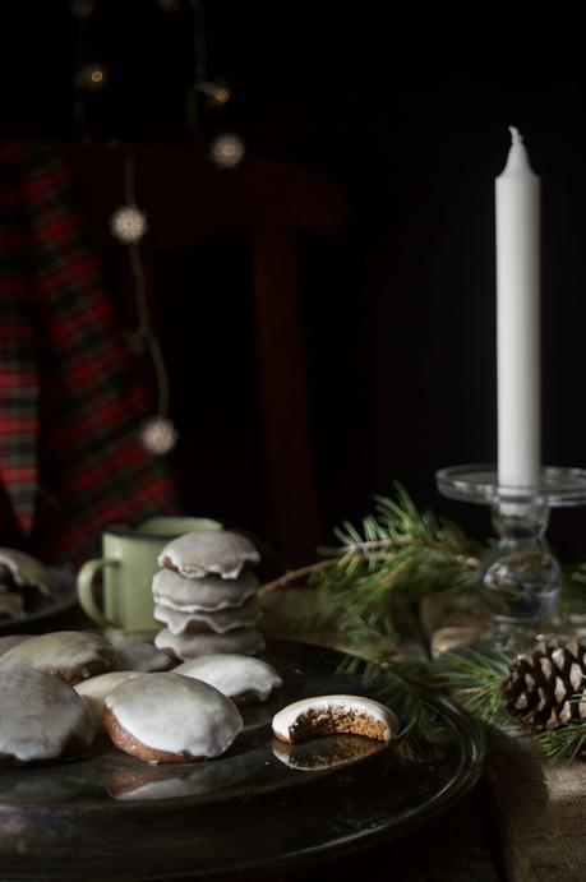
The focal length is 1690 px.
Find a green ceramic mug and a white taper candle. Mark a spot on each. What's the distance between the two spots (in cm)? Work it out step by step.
Green ceramic mug: at (130, 571), depth ≈ 98.3 cm
White taper candle: at (518, 319), depth ≈ 92.0 cm
Offset across the image ≈ 26.0 cm
Depth offset = 98.3 - 92.0 = 6.3 cm
Total distance = sqrt(offset across the image^2 + depth offset^2) = sqrt(26.0^2 + 6.3^2) = 26.8 cm
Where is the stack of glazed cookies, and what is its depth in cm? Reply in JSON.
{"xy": [207, 595], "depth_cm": 85.9}
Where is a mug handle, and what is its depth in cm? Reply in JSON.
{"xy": [90, 586], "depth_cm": 98.7}
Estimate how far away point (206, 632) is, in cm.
86.5
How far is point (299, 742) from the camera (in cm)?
74.5
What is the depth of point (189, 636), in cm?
86.3
